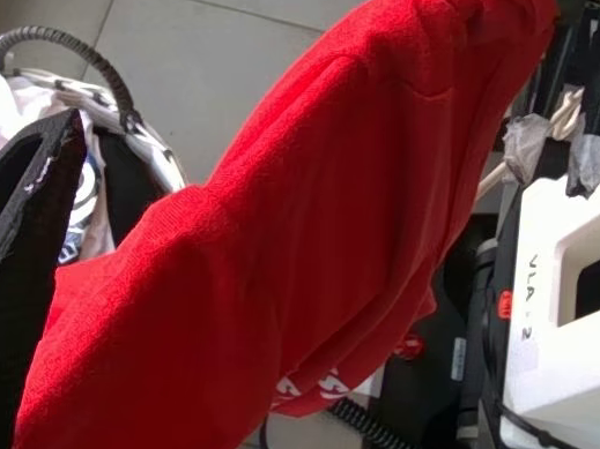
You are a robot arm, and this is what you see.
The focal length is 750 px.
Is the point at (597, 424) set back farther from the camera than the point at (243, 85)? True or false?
false

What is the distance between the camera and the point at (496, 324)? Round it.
Roughly 0.57 m from the viewpoint.

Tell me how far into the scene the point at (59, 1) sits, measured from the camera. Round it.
Approximately 1.09 m.

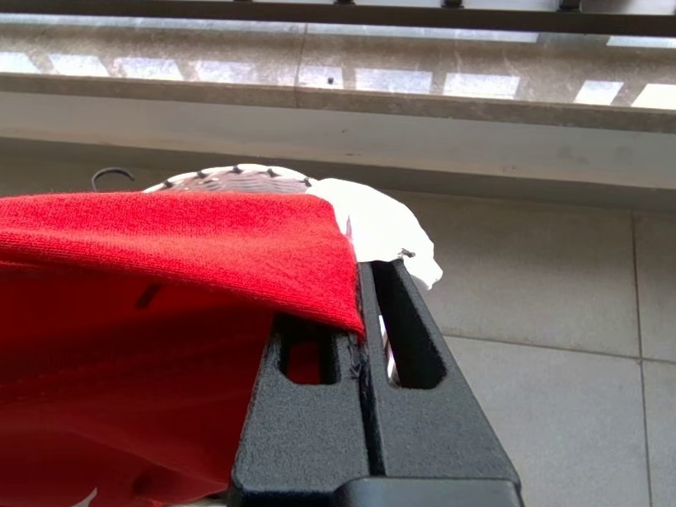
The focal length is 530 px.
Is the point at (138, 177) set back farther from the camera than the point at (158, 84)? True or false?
true

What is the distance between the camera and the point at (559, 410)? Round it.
Roughly 0.79 m from the viewpoint.

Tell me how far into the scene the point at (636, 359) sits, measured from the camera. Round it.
Approximately 0.81 m.

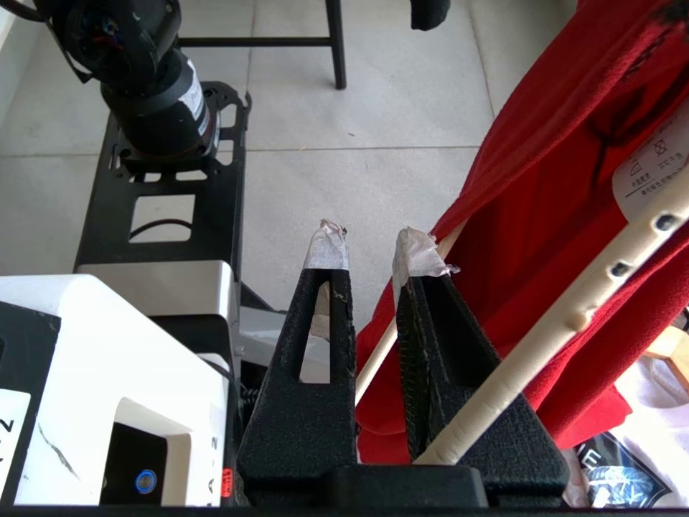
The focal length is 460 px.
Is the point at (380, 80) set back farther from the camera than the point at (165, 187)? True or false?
true

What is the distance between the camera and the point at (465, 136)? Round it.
Roughly 1.13 m from the viewpoint.

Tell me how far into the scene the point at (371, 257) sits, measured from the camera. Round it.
Approximately 0.98 m.

